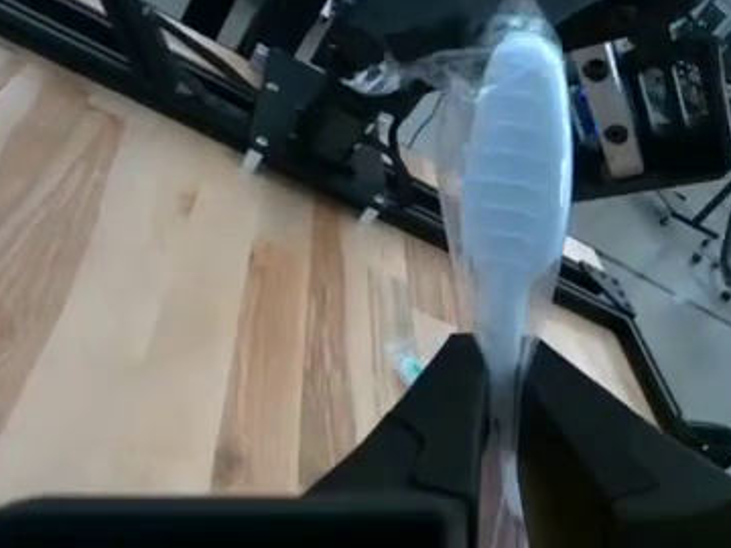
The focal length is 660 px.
> The point at x=648, y=206 — depth? Roughly is fine. Reply in plain English.
In camera coordinates, the point at x=648, y=206 has a depth of 482 cm.
> For this image, determine the depth of the point at x=632, y=295. Roughly is fine. Reply in plain English.
The point at x=632, y=295 lies at roughly 335 cm from the camera.
> I'm trying to figure out how much farther back the point at x=713, y=208 is than the point at x=5, y=272. Any idea? Roughly is fine. Reply in plain English.
The camera's distance to the point at x=713, y=208 is greater than its distance to the point at x=5, y=272 by 450 cm.
> At what distance from the camera does the point at x=220, y=384 appear? Roughly is fine. Reply in plain English.
The range from the camera to the point at x=220, y=384 is 36 cm.
